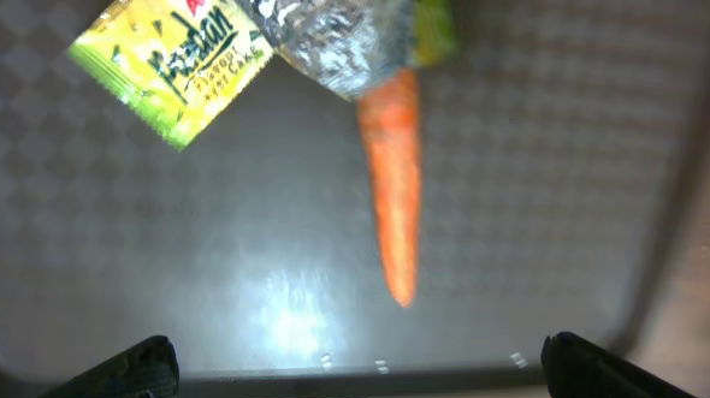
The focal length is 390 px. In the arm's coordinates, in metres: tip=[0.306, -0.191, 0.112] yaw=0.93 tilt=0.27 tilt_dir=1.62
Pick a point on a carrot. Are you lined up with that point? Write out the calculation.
Carrot: pixel (388, 107)
Spot straight below the gripper: (310, 219)
Error right in the picture ≈ 0.033 m
Error up in the picture ≈ 0.057 m
Picture right, in the arm's axes = (cos(yaw), sin(yaw)) = (cos(0.93), sin(0.93)) = (0.598, 0.802)
Picture up, in the arm's axes = (-sin(yaw), cos(yaw)) = (-0.802, 0.598)
Move = error right · picture right + error up · picture up = 0.033 · (0.598, 0.802) + 0.057 · (-0.802, 0.598) = (-0.026, 0.061) m
Target = tip + move = (0.306, -0.191) + (-0.026, 0.061) = (0.280, -0.130) m
Length of the move = √((-0.026)² + 0.061²) = 0.066 m
Lined up (within 0.02 m)? 0.066 ≥ 0.02, so no
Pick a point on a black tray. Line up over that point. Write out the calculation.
Black tray: pixel (201, 245)
Spot straight below the gripper: (310, 219)
Error right in the picture ≈ -0.055 m
Error up in the picture ≈ -0.011 m
Picture right, in the arm's axes = (cos(yaw), sin(yaw)) = (cos(0.93), sin(0.93)) = (0.598, 0.802)
Picture up, in the arm's axes = (-sin(yaw), cos(yaw)) = (-0.802, 0.598)
Move = error right · picture right + error up · picture up = -0.055 · (0.598, 0.802) + (-0.011) · (-0.802, 0.598) = (-0.024, -0.051) m
Target = tip + move = (0.306, -0.191) + (-0.024, -0.051) = (0.282, -0.242) m
Length of the move = √((-0.024)² + (-0.051)²) = 0.056 m
Lined up before the move (within 0.02 m)? 0.056 ≥ 0.02, so no
